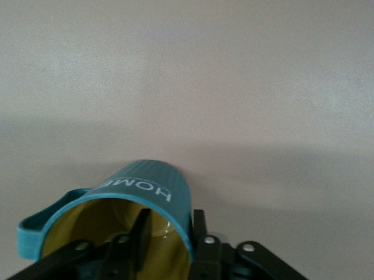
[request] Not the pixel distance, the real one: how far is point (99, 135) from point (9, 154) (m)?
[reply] 0.087 meters.
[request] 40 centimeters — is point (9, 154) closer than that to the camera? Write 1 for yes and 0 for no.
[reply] 1
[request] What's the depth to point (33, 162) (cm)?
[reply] 20.6 centimeters.
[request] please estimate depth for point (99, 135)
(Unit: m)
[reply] 0.201 meters.
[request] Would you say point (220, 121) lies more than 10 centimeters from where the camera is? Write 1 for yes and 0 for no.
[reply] 1
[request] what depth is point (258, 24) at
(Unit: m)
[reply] 0.185 meters.
